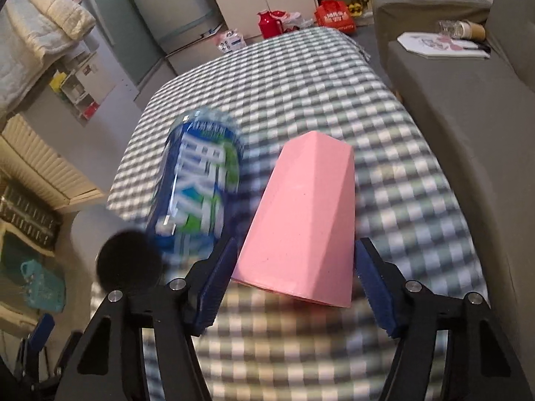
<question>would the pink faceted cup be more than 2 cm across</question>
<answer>Yes.</answer>
